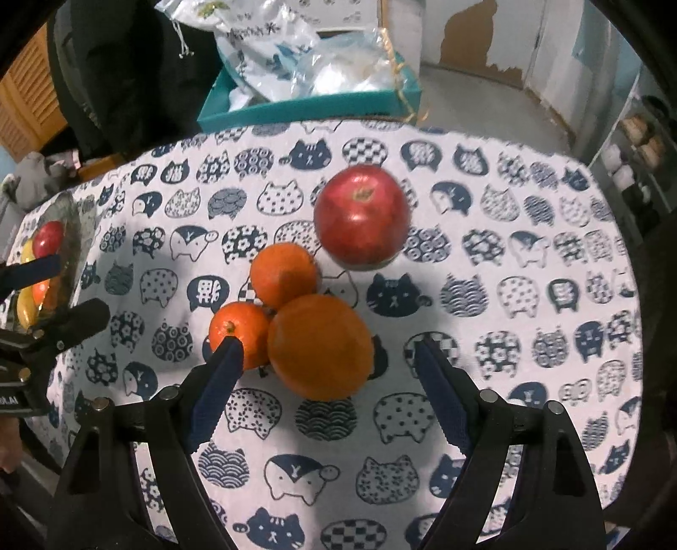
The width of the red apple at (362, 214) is 6 centimetres.
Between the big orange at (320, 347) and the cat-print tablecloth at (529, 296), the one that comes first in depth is the big orange.
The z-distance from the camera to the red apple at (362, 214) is 15 centimetres.
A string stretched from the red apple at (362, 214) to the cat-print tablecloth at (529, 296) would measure 16 centimetres.
